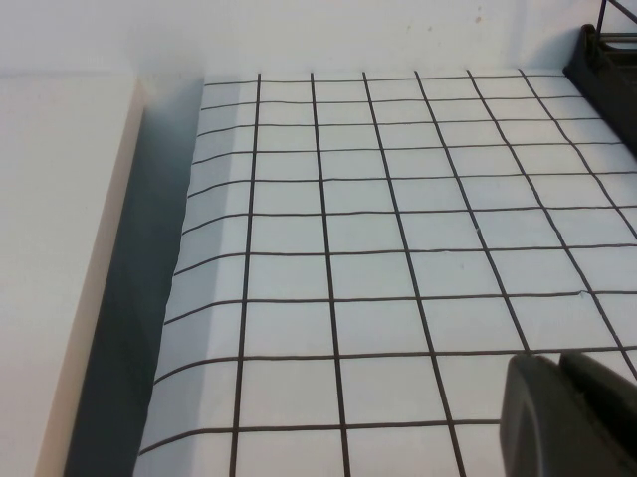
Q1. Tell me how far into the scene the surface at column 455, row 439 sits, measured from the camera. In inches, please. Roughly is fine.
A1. 11in

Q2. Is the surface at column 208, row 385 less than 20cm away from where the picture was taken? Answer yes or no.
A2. no

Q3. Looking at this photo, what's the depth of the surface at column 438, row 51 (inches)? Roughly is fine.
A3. 23in

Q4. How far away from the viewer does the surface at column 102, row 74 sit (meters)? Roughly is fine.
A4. 0.57m

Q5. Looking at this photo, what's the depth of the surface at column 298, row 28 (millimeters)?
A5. 560mm

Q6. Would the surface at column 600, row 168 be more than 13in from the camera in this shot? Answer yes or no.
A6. yes

